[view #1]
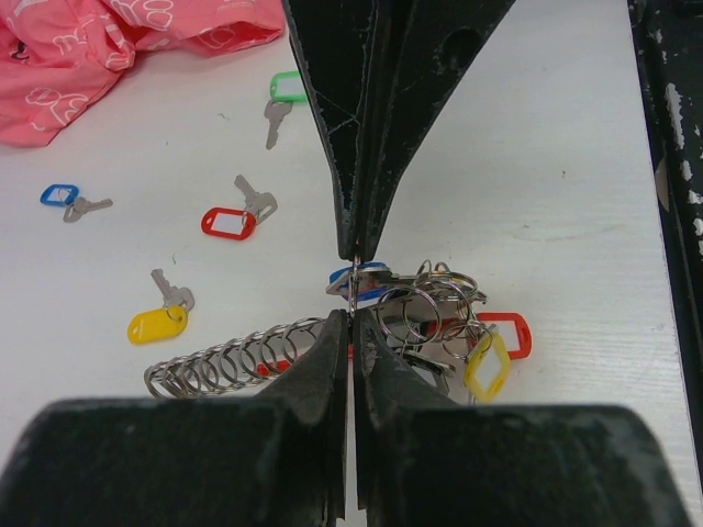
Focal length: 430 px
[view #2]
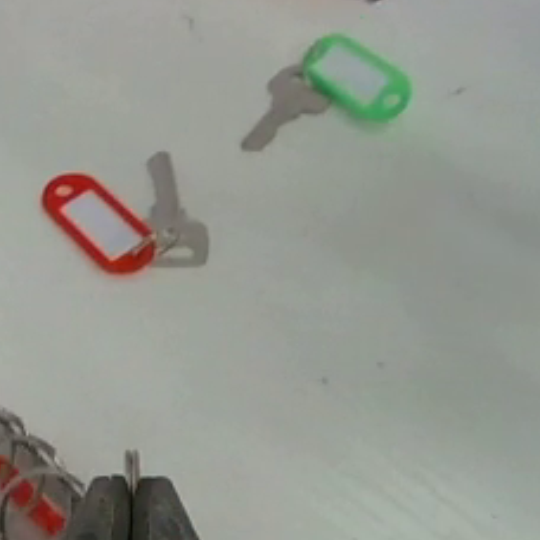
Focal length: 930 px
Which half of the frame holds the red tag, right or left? left
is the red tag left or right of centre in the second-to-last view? left
